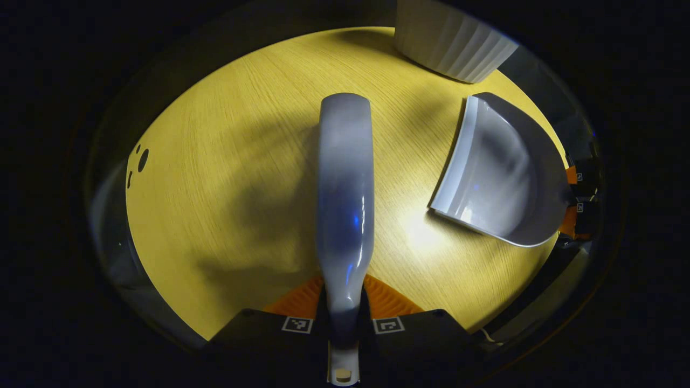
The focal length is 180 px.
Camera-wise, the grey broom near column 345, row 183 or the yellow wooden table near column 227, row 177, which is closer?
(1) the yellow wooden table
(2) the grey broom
2
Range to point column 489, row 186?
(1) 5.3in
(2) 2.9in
1
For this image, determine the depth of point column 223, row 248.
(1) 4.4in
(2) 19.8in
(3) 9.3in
1
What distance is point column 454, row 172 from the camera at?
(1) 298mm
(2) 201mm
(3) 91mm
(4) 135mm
4
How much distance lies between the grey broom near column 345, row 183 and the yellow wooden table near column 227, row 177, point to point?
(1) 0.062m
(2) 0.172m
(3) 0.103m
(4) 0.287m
3
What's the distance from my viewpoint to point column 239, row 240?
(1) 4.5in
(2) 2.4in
1
